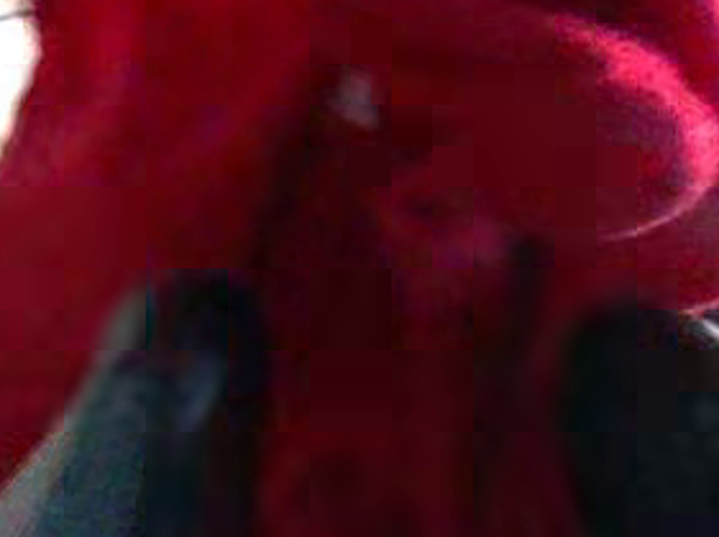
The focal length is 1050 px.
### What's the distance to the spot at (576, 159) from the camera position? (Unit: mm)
76

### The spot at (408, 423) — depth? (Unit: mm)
97

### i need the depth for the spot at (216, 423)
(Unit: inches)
2.9

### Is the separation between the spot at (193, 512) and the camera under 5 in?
yes

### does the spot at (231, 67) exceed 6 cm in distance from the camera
yes

